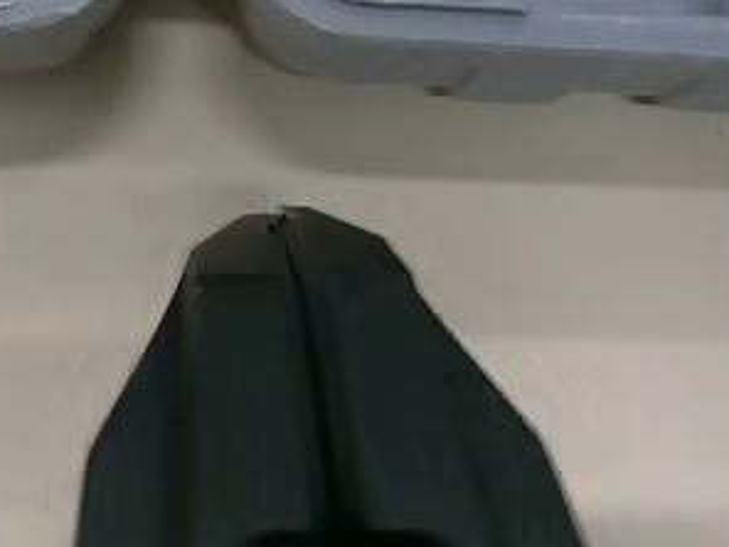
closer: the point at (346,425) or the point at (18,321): The point at (346,425)
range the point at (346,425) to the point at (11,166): 6.4 cm
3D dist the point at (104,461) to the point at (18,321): 5.0 cm
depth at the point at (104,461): 6.3 cm
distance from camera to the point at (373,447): 6.4 cm
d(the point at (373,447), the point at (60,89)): 6.8 cm
